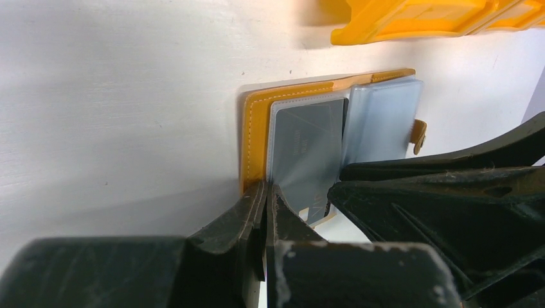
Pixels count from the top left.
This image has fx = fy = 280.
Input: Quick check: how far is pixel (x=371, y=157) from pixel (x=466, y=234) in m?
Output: around 0.082 meters
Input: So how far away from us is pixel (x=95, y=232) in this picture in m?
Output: around 0.106 meters
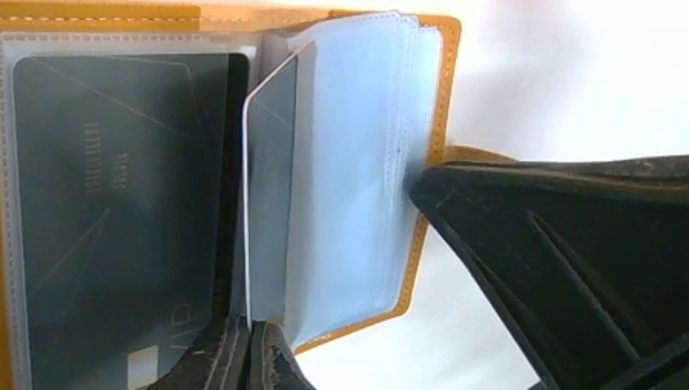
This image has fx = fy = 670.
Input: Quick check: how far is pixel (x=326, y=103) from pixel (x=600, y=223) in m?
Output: around 0.076 meters
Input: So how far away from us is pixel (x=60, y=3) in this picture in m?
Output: around 0.124 meters
